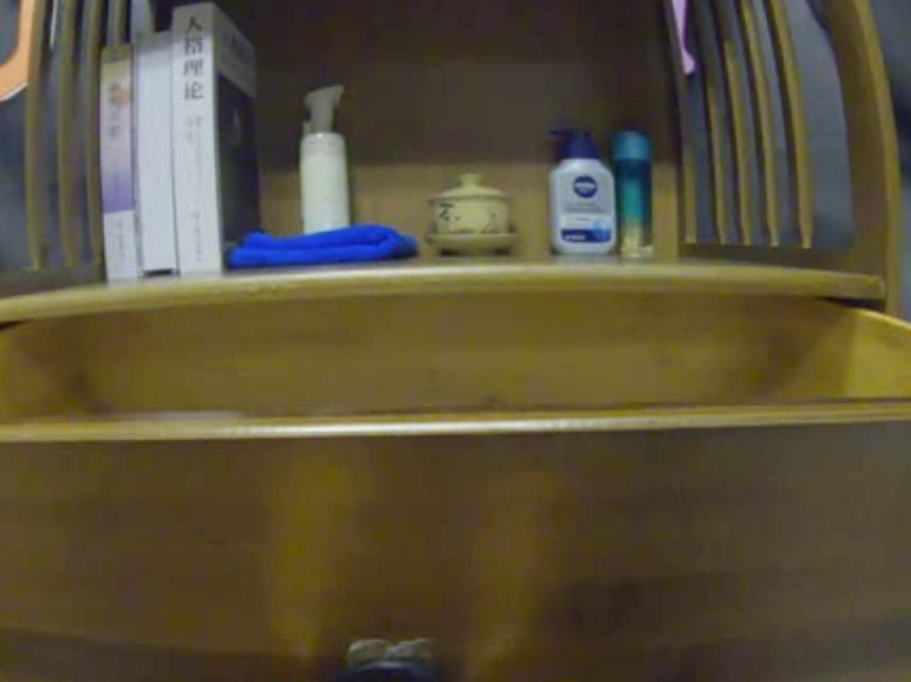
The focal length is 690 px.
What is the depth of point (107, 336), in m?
0.360
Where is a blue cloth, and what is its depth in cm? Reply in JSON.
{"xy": [368, 243], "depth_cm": 50.1}
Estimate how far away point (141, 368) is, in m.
0.365
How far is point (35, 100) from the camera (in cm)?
38.2
